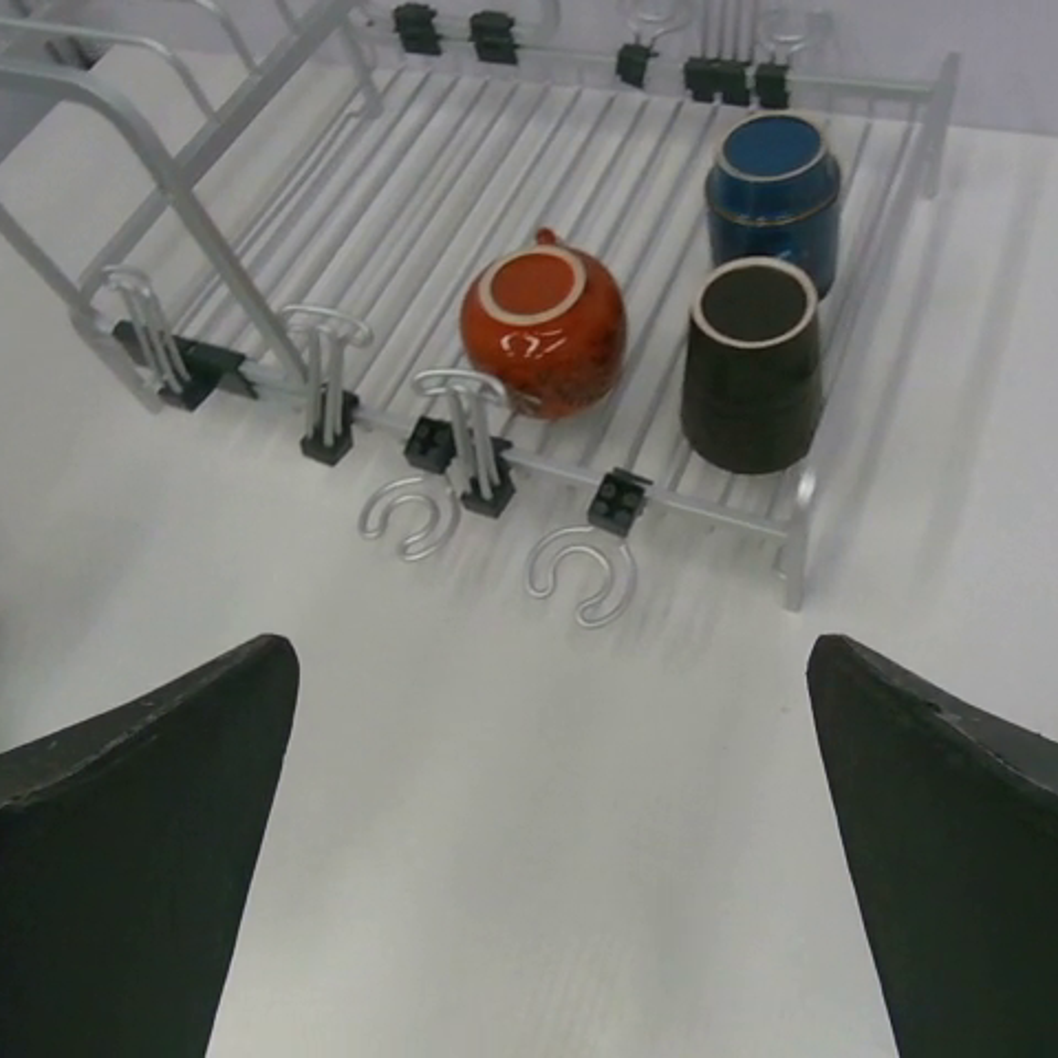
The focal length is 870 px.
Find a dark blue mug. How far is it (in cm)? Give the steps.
Position in the image: (776, 177)
Opposite edges: (707, 197), (841, 206)
Apparent size = sqrt((841 - 707)**2 + (206 - 197)**2) = 134 px
Actual size ~ 6.2 cm
Depth = focal length * actual size / apparent size = 870 * 6.2 / 134 = 40.3 cm
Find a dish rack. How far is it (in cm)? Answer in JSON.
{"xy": [472, 133], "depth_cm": 63.4}
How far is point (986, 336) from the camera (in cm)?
47.5
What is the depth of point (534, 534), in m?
0.459
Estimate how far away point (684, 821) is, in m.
0.376
